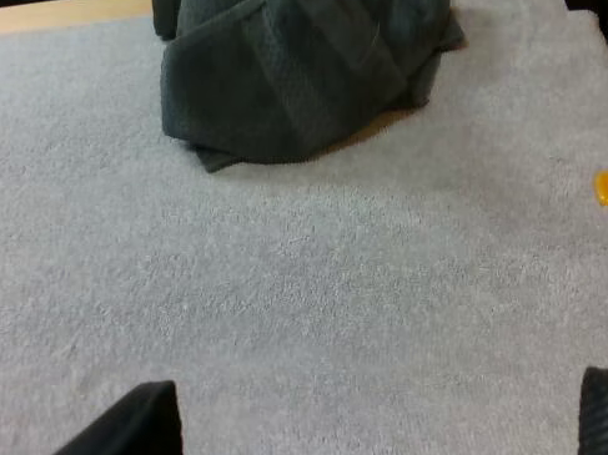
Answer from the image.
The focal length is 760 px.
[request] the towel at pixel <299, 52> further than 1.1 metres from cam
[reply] No
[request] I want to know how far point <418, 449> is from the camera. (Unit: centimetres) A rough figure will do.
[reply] 35 centimetres
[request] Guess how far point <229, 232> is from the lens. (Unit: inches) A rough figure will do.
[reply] 19 inches
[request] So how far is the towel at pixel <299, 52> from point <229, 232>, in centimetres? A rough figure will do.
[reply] 13 centimetres
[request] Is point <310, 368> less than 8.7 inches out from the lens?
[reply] No
